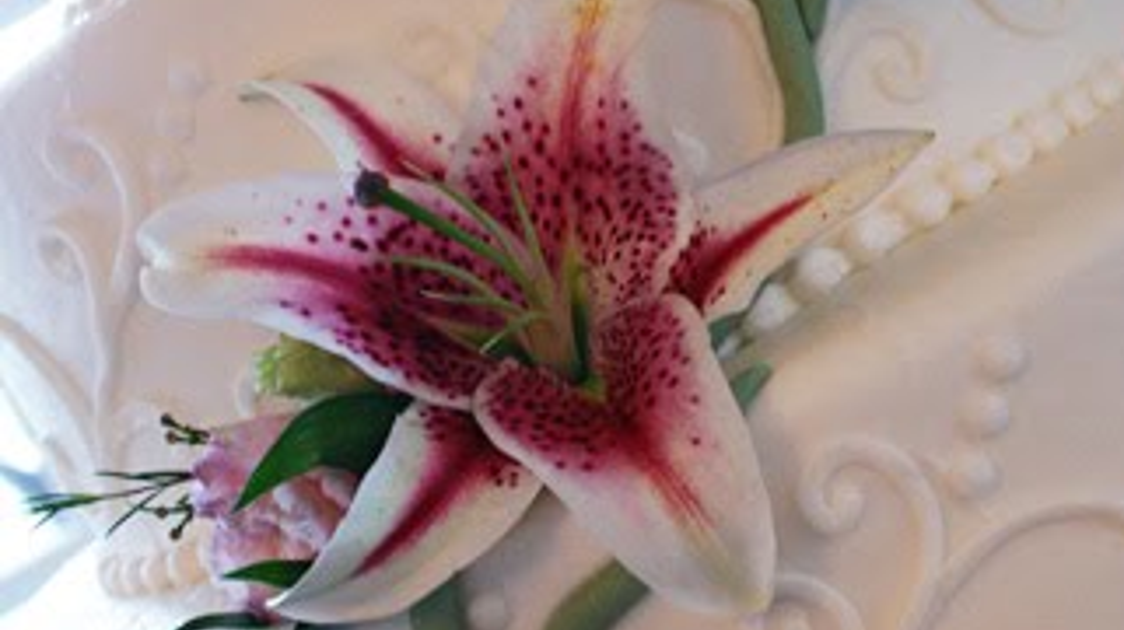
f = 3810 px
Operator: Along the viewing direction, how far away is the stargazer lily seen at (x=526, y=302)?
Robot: about 29.7 in
